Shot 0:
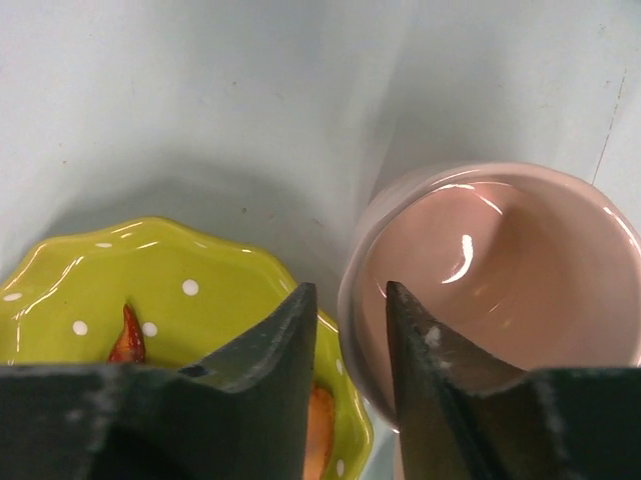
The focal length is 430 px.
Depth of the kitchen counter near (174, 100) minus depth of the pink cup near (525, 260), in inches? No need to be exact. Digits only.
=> 1
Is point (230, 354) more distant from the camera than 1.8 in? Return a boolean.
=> True
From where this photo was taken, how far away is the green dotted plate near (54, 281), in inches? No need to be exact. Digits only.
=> 8
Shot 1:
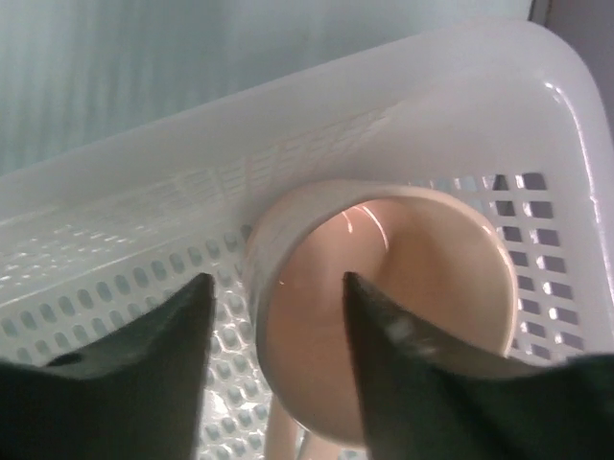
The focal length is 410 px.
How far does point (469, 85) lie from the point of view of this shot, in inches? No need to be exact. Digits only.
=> 5
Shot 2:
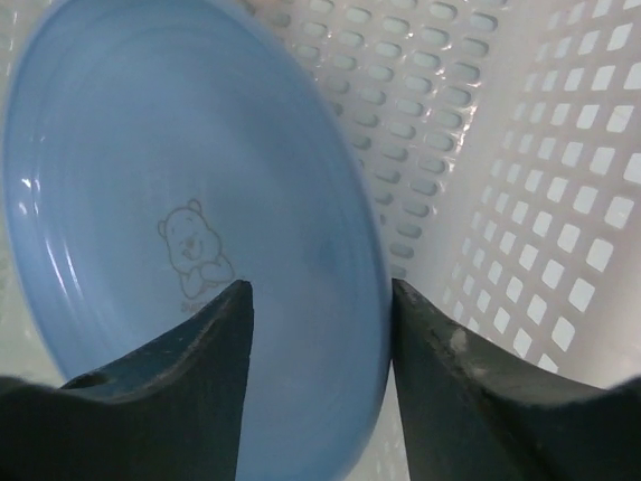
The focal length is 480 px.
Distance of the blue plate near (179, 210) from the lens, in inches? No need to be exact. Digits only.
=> 7
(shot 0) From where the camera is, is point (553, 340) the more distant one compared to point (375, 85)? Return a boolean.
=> False
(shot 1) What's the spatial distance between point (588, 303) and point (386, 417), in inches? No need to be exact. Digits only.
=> 3
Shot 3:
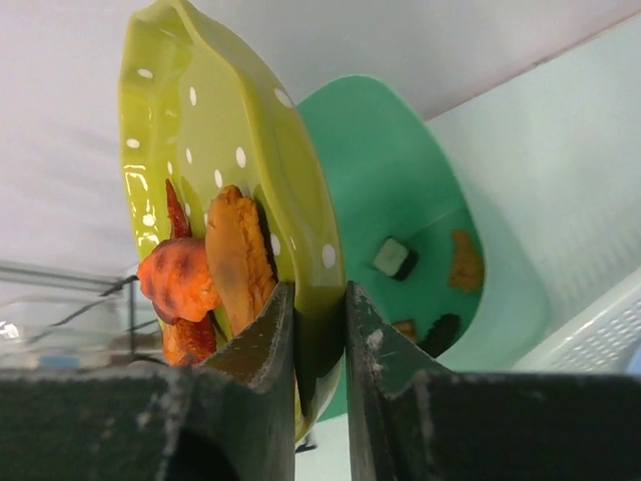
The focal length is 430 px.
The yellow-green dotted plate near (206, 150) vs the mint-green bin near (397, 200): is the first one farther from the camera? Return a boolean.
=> False
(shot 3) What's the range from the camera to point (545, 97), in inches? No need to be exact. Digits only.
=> 19
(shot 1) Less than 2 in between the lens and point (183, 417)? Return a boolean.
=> False
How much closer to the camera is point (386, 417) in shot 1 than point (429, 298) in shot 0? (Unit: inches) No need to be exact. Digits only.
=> 4
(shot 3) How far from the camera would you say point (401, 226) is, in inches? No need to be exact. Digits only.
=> 19
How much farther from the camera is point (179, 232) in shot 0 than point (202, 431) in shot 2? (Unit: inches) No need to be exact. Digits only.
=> 4
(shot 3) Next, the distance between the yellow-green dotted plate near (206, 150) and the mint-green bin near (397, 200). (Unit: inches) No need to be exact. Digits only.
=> 11
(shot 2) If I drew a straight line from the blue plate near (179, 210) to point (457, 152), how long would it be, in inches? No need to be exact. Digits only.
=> 4
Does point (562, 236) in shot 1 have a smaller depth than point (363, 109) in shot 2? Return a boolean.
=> True
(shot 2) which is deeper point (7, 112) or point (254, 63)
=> point (7, 112)
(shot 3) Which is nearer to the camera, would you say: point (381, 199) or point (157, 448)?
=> point (157, 448)
